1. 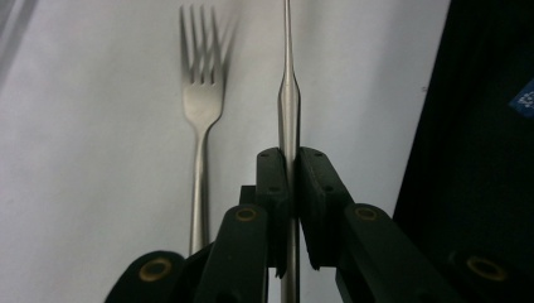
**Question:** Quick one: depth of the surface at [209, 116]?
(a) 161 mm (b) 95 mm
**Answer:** a

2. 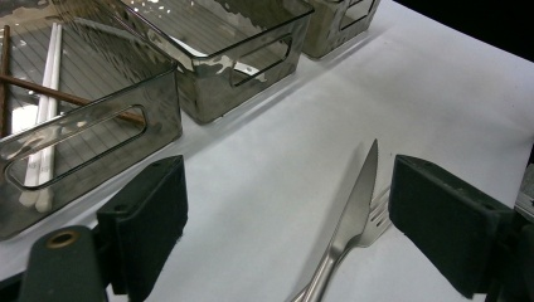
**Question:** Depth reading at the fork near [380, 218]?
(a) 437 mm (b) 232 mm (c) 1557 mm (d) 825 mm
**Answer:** b

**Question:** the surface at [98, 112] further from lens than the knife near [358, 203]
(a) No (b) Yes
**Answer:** a

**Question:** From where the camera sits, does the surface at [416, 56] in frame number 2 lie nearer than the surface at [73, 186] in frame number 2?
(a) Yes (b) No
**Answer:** b

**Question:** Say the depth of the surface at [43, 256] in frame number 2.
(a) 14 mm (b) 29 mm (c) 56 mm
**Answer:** c

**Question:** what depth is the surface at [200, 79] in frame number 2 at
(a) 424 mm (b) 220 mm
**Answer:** b

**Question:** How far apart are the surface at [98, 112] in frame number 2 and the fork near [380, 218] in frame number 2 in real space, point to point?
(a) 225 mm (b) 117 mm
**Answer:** a

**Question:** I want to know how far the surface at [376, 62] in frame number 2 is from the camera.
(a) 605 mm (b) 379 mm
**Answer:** b

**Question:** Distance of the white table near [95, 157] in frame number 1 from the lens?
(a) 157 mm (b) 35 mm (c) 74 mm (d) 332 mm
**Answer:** a

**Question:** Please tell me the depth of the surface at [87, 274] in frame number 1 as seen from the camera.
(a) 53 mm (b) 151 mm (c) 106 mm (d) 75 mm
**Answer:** b

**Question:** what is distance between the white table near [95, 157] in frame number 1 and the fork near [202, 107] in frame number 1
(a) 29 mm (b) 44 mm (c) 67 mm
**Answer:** c

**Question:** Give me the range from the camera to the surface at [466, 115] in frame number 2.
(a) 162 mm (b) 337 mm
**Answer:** b

